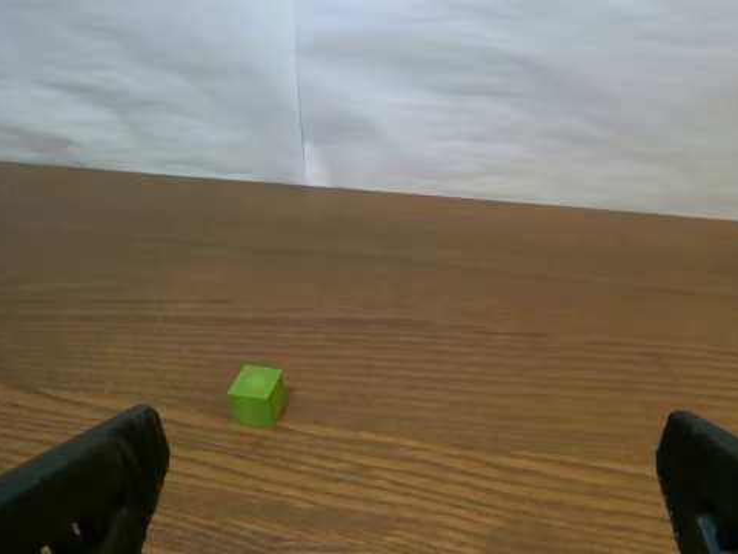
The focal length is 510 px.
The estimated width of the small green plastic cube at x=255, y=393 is 3 centimetres.
